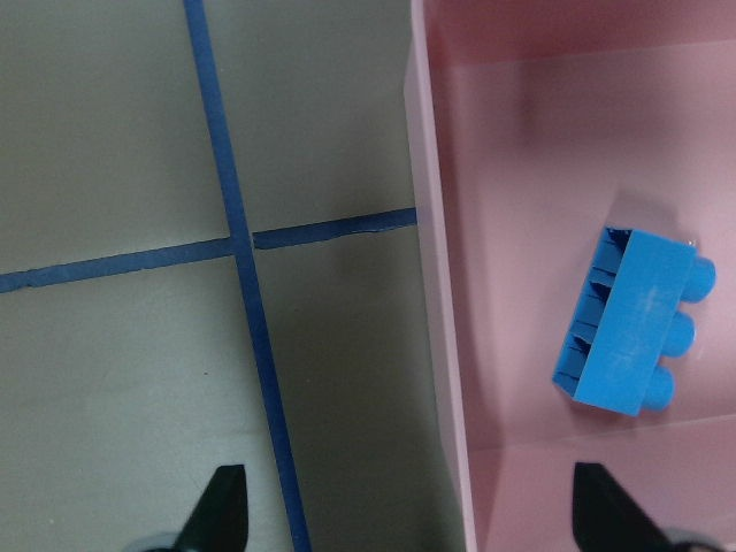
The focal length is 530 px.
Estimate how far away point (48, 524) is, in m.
0.320
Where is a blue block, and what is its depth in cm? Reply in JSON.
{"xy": [627, 324], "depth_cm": 28.6}
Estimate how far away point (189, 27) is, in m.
0.289
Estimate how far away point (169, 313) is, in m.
0.309
